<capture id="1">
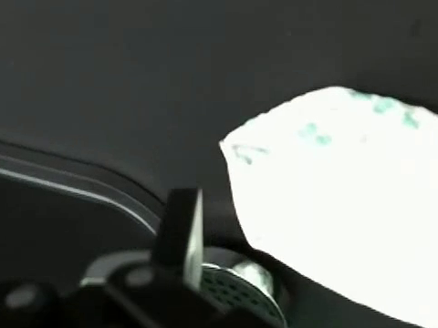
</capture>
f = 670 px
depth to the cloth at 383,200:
352 millimetres
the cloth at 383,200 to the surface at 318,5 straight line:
110 millimetres
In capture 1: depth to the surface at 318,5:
319 millimetres
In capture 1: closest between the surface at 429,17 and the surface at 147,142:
the surface at 429,17
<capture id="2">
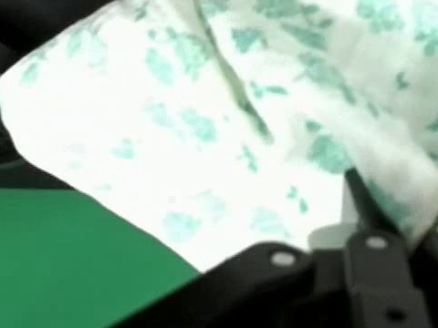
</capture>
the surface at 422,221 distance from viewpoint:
138 millimetres
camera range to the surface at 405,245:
132 millimetres
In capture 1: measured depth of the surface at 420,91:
327 millimetres
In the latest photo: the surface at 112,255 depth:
589 millimetres
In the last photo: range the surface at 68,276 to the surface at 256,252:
490 millimetres
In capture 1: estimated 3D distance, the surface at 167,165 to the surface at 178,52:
90 millimetres
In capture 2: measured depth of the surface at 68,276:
587 millimetres
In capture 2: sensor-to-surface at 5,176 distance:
425 millimetres
